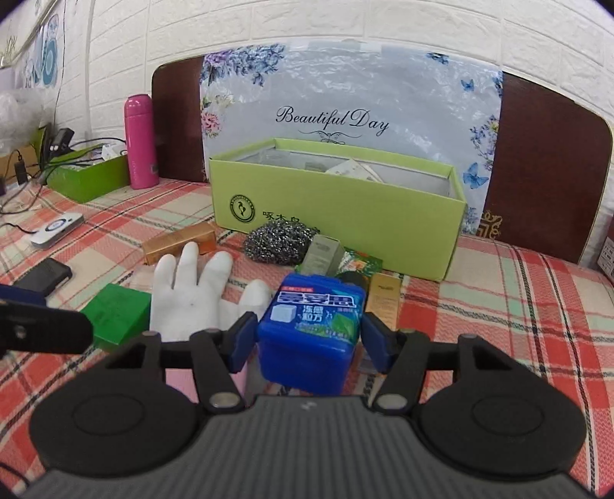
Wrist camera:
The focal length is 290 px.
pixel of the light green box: 338,215
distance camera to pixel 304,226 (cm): 28
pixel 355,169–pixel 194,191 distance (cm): 29
